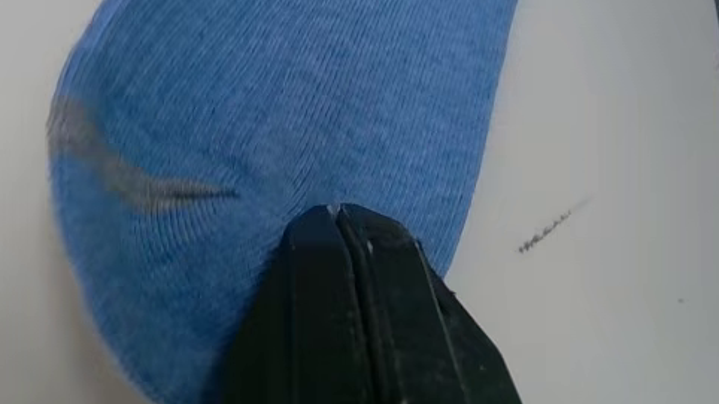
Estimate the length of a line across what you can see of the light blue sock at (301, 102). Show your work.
True size: about 7.6 cm
Edge pixels: (90, 26), (477, 166)
Apparent size = sqrt((477 - 90)^2 + (166 - 26)^2) = 412 px
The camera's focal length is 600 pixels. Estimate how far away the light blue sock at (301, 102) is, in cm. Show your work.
Depth = focal length * true size / apparent size = 600 * 7.6 / 412 = 11.1 cm
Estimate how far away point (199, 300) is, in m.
0.086
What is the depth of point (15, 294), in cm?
9.2
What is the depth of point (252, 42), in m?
0.110
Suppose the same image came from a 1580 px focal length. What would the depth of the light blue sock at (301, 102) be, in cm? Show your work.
Depth = focal length * true size / apparent size = 1580 * 7.6 / 412 = 29.1 cm
